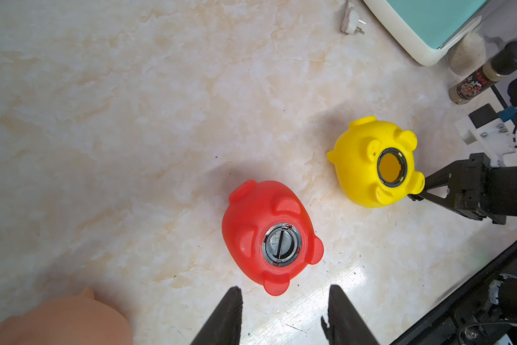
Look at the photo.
Q1. Copying the photo's arrangement of the red piggy bank located at x=272, y=242 and the yellow piggy bank located at x=371, y=157 onto a shelf, which side would the red piggy bank located at x=272, y=242 occupy, right or left?
[a] right [b] left
A1. b

Q2. If a divider were set up midway between the yellow piggy bank located at x=371, y=157 and the red piggy bank located at x=272, y=242, which compartment would the red piggy bank located at x=272, y=242 end up in, from the camera's view: left or right?
[a] left [b] right
A2. a

Q3. If you read the image row by row starting at the bottom edge, which of the red piggy bank located at x=272, y=242 or the yellow piggy bank located at x=371, y=157 comes up first?
[a] the yellow piggy bank [b] the red piggy bank
A3. b

Q4. If you convert top-origin pixel y to y-up coordinates using y' = height - y, which has the larger y', the yellow piggy bank located at x=371, y=157 or the red piggy bank located at x=272, y=242?
[a] the red piggy bank [b] the yellow piggy bank
A4. b

